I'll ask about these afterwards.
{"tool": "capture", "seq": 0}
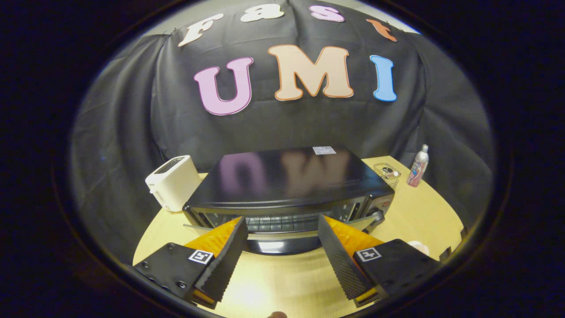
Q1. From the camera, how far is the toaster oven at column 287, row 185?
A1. Approx. 21 cm

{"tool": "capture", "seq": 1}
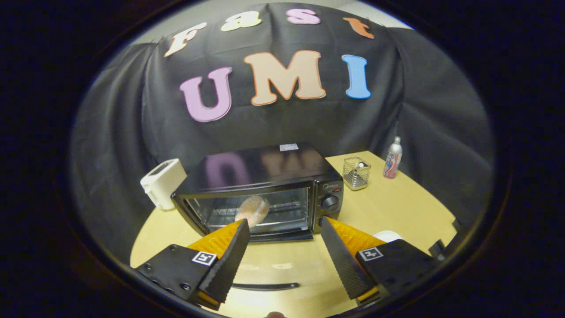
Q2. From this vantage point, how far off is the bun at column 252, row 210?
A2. Approx. 27 cm

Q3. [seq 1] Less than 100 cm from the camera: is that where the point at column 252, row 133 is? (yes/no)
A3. Yes

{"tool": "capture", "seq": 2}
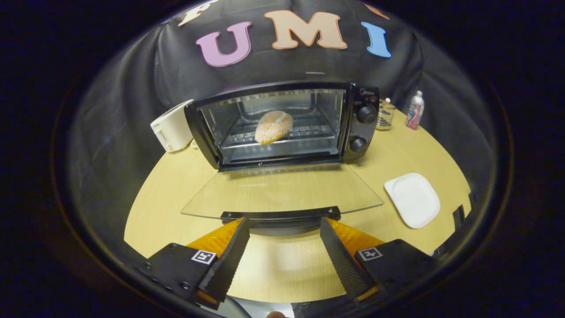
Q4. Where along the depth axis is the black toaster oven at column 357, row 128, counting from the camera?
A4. Approx. 23 cm

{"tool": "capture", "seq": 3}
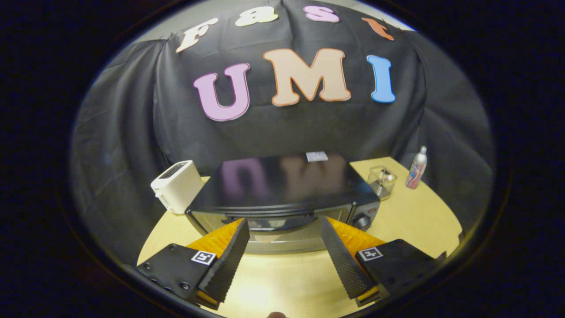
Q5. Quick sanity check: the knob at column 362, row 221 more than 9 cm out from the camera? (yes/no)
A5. Yes

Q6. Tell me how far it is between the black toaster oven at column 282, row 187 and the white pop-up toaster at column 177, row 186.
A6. Approx. 39 cm

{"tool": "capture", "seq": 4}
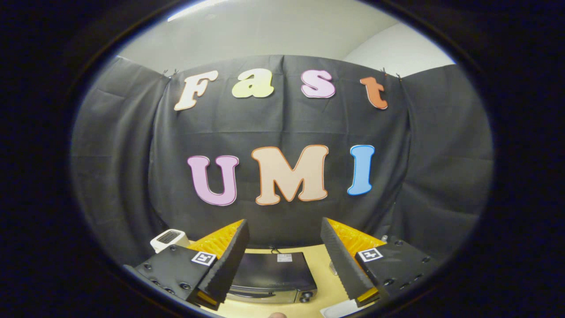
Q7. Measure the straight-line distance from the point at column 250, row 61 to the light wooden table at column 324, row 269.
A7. Approx. 140 cm

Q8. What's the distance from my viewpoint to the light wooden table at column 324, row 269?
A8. Approx. 47 cm

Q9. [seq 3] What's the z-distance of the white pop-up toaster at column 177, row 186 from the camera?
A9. Approx. 38 cm

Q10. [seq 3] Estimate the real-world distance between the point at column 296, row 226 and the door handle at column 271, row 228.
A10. Approx. 3 cm

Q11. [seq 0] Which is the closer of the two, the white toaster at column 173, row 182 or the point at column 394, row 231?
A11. The point at column 394, row 231

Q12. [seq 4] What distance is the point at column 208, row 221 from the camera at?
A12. Approx. 66 cm

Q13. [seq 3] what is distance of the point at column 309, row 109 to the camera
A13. Approx. 57 cm

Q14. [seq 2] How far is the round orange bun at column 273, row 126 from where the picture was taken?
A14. Approx. 24 cm

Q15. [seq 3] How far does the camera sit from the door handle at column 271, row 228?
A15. Approx. 18 cm

